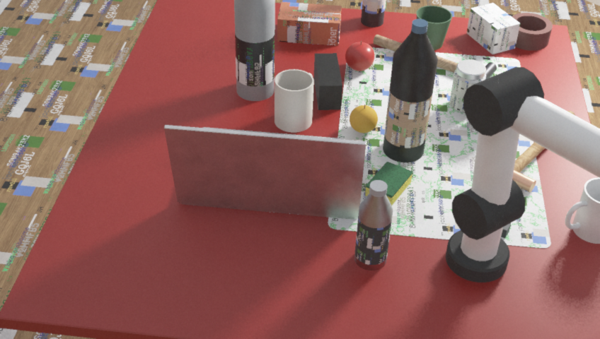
depth from camera for the laptop at (267, 171)
Measure in m. Reply in plain English. Around 1.56 m.
depth from camera for the jar at (465, 80)
Measure in m. Reply in plain English. Around 1.88 m.
depth from camera for the sponge at (393, 180)
Measure in m. Reply in plain English. Around 1.70 m.
depth from camera for the cup at (436, 23)
Measure in m. Reply in plain English. Around 2.07 m.
